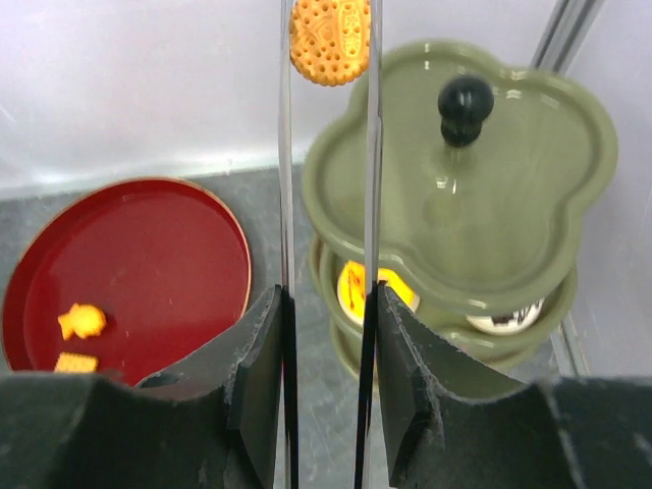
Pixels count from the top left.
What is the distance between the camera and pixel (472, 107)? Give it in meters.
0.228
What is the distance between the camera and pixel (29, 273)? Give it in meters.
0.558
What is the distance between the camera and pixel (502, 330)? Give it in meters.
0.337
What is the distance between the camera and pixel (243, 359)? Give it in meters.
0.086
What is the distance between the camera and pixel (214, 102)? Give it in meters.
0.531
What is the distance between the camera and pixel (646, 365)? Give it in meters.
0.396
